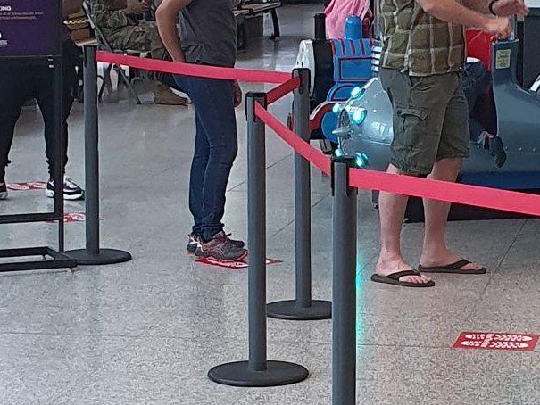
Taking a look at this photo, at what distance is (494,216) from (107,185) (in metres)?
2.50

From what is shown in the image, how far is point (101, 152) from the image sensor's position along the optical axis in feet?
34.8

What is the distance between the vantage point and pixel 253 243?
15.9 ft

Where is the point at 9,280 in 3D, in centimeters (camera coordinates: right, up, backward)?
(-116, -35, -675)

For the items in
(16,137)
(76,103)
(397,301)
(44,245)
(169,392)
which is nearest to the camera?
(169,392)

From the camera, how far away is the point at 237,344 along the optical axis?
5.59 meters

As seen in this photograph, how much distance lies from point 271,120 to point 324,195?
3.86 metres

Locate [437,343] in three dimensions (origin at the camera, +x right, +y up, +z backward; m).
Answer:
(0.63, -0.52, -5.58)

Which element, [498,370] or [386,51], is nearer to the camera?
[498,370]

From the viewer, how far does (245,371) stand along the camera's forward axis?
513cm

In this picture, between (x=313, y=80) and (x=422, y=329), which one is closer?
(x=422, y=329)

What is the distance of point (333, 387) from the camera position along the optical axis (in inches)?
146

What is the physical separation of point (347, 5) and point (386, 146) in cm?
267

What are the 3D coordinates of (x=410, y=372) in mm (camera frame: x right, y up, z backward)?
(485, -589, -5190)

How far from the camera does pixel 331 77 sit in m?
9.53

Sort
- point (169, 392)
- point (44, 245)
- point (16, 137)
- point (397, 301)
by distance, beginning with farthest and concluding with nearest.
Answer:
point (16, 137), point (44, 245), point (397, 301), point (169, 392)

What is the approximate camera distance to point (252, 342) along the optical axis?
5.10 metres

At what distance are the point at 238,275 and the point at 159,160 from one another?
3.56 metres

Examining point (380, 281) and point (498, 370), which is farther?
point (380, 281)

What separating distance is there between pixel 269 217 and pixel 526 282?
6.29 feet

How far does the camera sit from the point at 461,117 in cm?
642

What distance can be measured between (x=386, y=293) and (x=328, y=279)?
39 centimetres

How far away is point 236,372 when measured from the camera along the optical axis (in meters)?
5.13
